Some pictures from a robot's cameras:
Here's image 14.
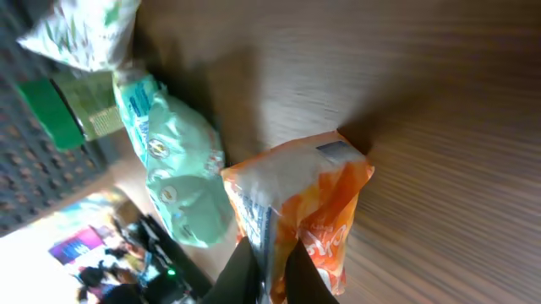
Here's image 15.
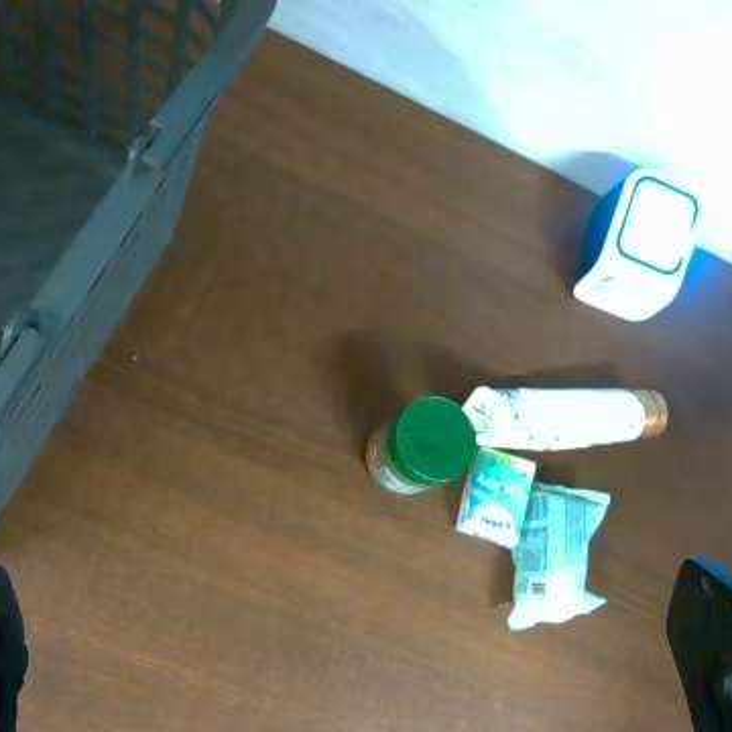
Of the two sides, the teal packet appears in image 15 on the right.
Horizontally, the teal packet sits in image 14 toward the left.
